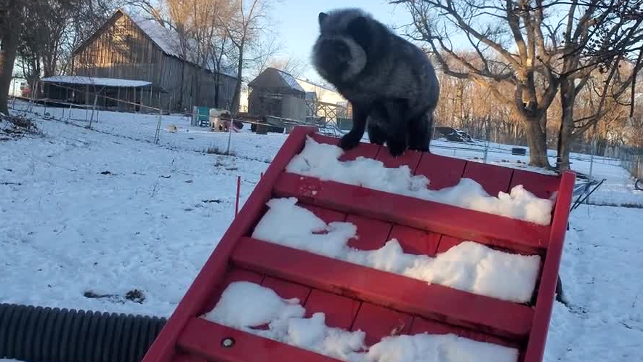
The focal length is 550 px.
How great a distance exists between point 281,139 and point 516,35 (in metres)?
13.1

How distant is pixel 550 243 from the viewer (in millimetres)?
2837

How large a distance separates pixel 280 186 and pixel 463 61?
1014 inches

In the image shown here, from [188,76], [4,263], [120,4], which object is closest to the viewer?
[4,263]

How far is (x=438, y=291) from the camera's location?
2695mm

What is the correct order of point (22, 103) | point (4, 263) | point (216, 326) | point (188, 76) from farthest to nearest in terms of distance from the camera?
point (188, 76) → point (22, 103) → point (4, 263) → point (216, 326)

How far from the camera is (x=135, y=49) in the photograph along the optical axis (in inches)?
1866

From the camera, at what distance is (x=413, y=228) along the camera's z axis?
3.14 meters

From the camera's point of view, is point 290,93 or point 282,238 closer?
point 282,238

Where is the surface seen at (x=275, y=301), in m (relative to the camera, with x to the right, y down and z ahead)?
(-0.24, 0.61, 2.81)

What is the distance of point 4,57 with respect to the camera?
63.8 ft

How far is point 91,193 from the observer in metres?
10.8

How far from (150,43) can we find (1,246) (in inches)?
1717

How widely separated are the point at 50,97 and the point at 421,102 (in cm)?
4588

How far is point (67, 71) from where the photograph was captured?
3452 cm

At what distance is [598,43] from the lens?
172 inches

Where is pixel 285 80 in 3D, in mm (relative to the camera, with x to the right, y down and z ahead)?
(-3798, -10696, 57979)

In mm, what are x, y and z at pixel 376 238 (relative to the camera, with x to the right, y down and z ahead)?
(309, 319, 3113)

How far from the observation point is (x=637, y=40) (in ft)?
13.1

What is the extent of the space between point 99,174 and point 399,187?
445 inches

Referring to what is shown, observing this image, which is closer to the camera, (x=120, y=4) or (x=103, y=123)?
(x=120, y=4)

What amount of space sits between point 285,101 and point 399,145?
53154mm

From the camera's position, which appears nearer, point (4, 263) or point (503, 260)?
point (503, 260)
